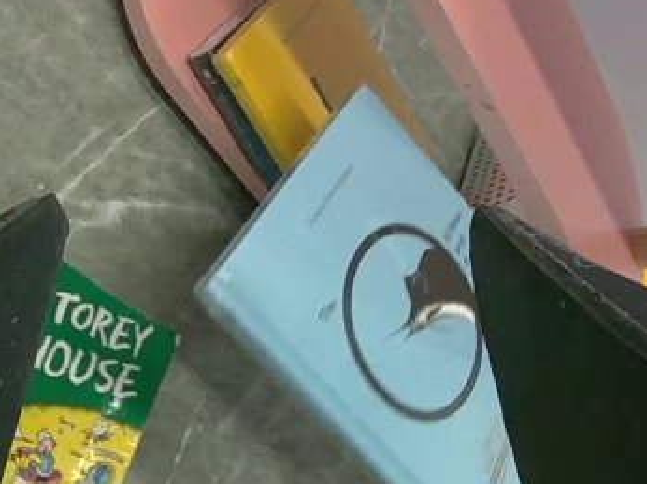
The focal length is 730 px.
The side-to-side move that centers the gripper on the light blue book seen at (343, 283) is three centimetres right.
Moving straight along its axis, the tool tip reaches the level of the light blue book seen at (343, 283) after eight centimetres.
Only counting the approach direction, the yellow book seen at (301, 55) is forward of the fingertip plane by twenty-five centimetres.
